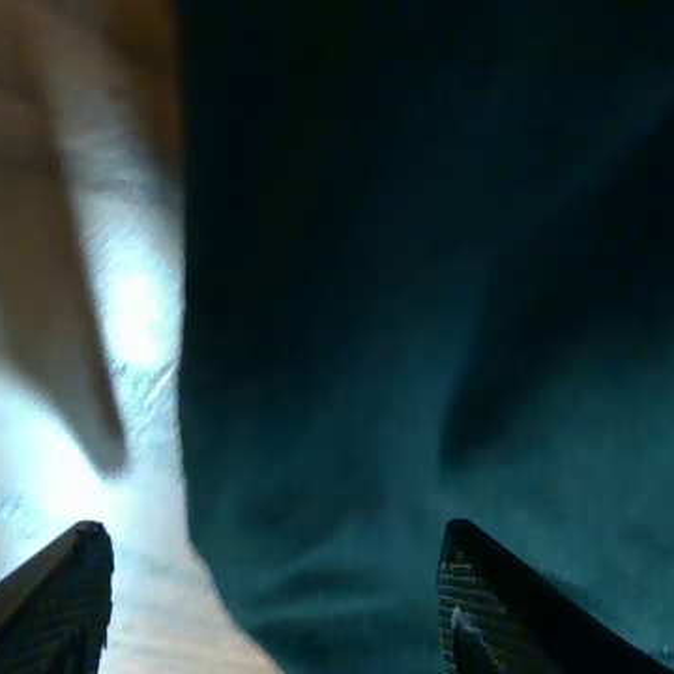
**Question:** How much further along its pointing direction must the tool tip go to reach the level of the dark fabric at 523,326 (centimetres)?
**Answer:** 1.4 centimetres

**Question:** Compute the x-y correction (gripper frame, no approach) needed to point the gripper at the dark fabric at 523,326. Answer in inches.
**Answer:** 1.6 inches to the right / 1.3 inches up

